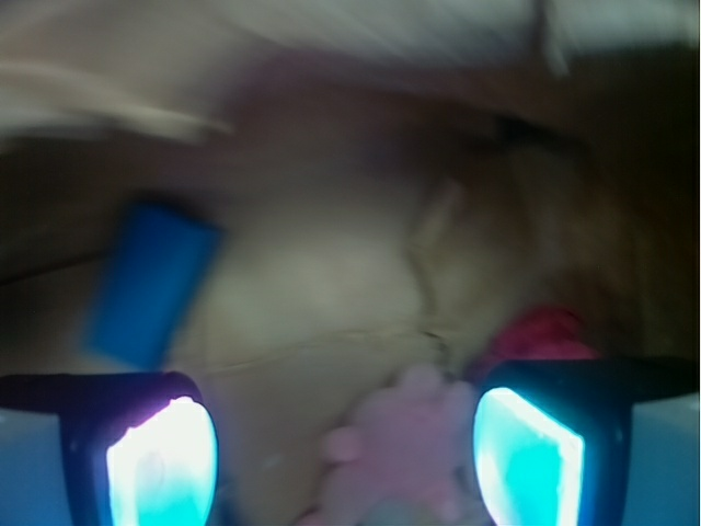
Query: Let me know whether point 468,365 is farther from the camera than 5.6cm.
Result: yes
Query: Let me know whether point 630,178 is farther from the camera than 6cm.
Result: yes
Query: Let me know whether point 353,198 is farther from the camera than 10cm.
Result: yes
